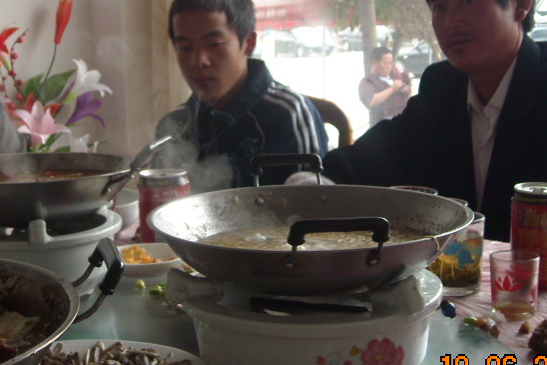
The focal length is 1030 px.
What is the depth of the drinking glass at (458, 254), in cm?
114.7
